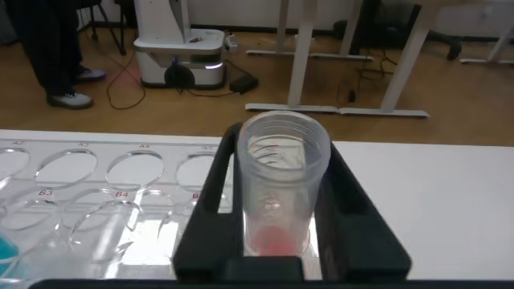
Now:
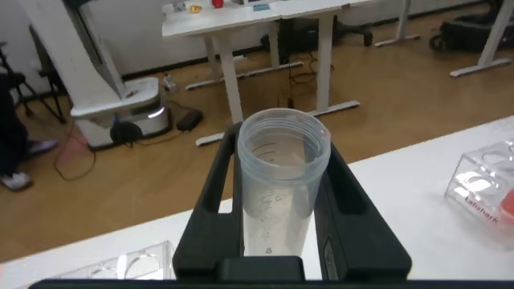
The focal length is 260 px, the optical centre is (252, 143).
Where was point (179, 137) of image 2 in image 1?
[229, 97]
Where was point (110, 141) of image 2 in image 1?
[163, 81]
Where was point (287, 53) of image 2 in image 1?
[359, 45]
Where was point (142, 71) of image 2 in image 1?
[207, 26]
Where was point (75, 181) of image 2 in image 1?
[121, 109]
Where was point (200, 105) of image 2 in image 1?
[256, 72]
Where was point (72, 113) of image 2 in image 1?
[135, 43]
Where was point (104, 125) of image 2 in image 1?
[162, 64]
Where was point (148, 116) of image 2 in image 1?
[206, 67]
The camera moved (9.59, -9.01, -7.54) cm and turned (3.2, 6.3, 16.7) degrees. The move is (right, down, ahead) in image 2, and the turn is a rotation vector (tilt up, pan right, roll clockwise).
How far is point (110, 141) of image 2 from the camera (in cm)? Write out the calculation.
Match in image 1: (163, 81)
Lens distortion: small
Without the rotation = (163, 81) rotated by (-3.2, -6.3, -16.7) degrees = (118, 127)
Shift in y = 127 - 141 = -14 px
Pixels from centre = 127 - 143 = -16 px
Depth = (focal length · move down - pixels from centre · move ahead) / shift = (260 · (-9.01) - (-16) · (-7.54)) / (-14) = (-2342.6 - 120.64) / (-14) = -2463.24 / (-14) = 175.9 cm
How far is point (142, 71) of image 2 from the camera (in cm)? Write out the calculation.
Match in image 1: (207, 26)
Lens distortion: small
Without the rotation = (207, 26) rotated by (-3.2, -6.3, -16.7) degrees = (148, 61)
Shift in y = 61 - 71 = -10 px
Pixels from centre = 61 - 143 = -82 px
Depth = (focal length · move down - pixels from centre · move ahead) / shift = (260 · (-9.01) - (-82) · (-7.54)) / (-10) = (-2342.6 - 618.28) / (-10) = -2960.88 / (-10) = 296.1 cm
